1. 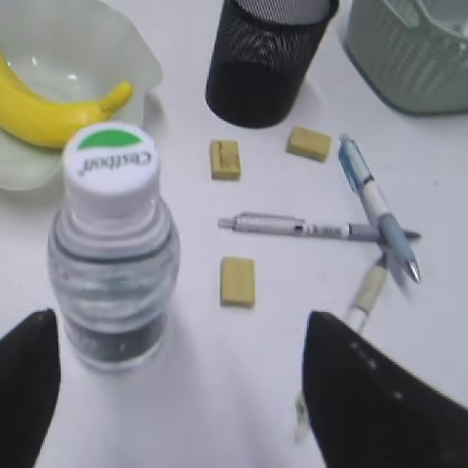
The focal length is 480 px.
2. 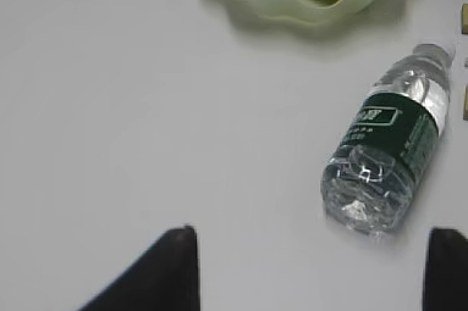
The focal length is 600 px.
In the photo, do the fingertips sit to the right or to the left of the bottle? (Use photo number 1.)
right
